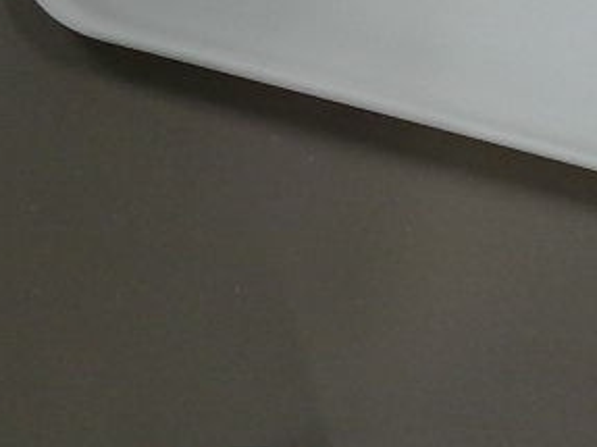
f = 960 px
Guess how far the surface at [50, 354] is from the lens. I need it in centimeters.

Its depth is about 28.5 cm.

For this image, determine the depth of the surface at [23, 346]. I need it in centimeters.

About 28.5 cm.

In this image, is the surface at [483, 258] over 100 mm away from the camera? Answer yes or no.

Yes.

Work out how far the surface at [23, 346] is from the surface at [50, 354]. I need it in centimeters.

I'd say 0.8 cm.

